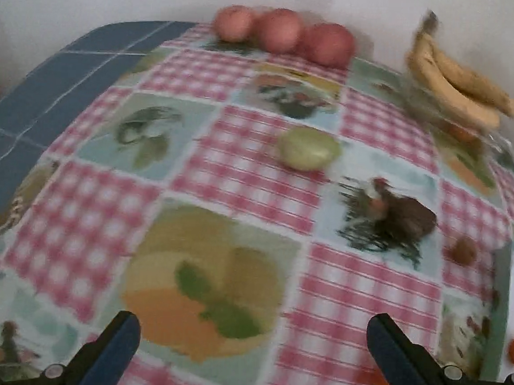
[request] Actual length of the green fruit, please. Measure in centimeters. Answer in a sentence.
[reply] At full length, the green fruit measures close to 5.5 cm.
